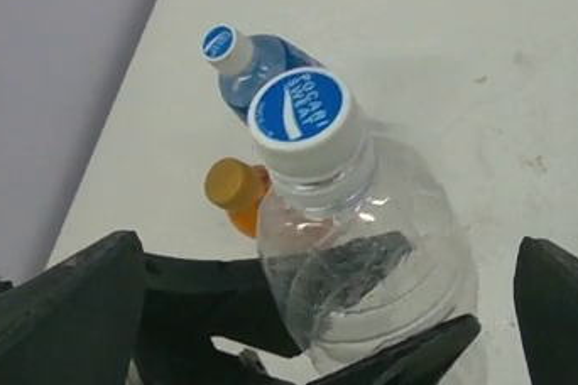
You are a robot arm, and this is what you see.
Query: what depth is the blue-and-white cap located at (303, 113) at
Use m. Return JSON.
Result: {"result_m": 0.196}
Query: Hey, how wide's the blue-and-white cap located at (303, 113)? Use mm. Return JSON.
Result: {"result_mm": 29}
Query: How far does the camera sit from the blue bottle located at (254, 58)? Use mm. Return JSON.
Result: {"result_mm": 522}
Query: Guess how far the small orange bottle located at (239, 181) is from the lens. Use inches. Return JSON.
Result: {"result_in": 22.6}
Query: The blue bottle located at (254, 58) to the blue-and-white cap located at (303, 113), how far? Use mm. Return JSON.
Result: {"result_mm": 335}
